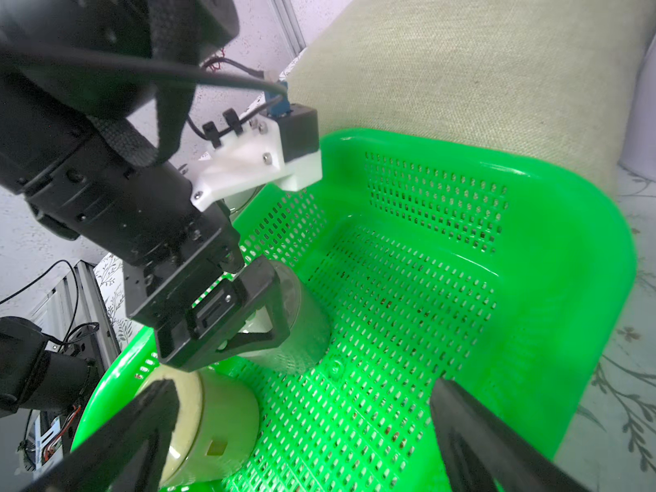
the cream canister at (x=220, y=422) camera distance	21 cm.
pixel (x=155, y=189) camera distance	13 cm.
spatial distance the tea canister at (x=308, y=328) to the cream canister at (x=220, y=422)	10 cm.
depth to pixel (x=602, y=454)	19 cm.
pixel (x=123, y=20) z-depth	8 cm.
